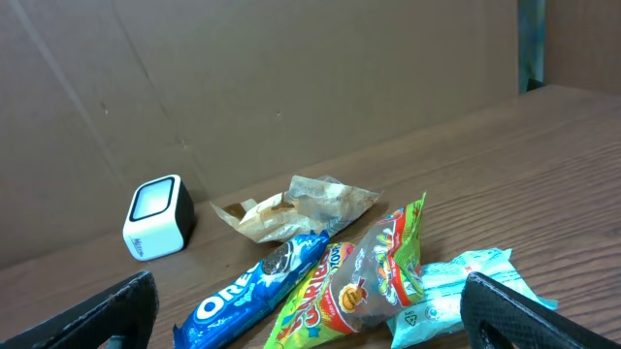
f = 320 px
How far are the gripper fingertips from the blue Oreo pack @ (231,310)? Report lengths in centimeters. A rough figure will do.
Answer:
25 centimeters.
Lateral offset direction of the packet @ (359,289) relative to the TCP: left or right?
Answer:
Right.
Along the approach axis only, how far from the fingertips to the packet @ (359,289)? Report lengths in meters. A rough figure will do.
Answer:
0.12 meters.
